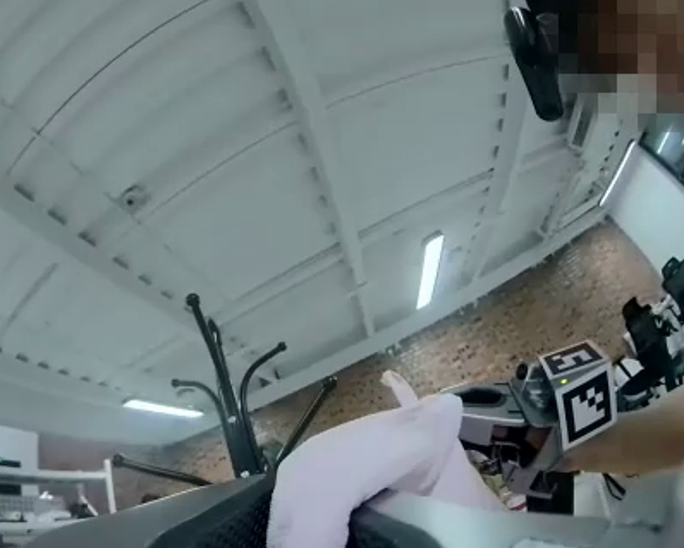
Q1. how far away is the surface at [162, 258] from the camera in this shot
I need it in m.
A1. 1.47

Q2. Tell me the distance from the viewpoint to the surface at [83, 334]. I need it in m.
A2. 1.40

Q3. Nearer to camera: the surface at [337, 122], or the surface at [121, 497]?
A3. surface at [337, 122]

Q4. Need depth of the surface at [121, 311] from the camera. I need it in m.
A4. 1.51

